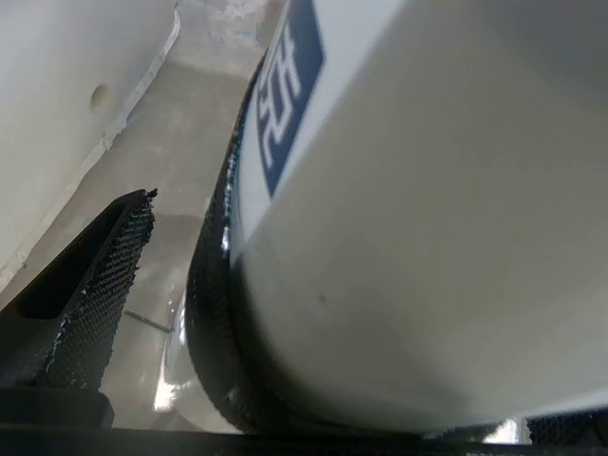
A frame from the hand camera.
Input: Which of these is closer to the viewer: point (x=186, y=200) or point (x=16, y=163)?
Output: point (x=16, y=163)
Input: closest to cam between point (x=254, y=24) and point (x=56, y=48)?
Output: point (x=56, y=48)
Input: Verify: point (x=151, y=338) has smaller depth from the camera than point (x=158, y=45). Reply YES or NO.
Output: YES
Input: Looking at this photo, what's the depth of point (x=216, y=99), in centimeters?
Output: 28.4 cm
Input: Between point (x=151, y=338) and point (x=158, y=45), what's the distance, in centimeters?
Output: 19.7 cm
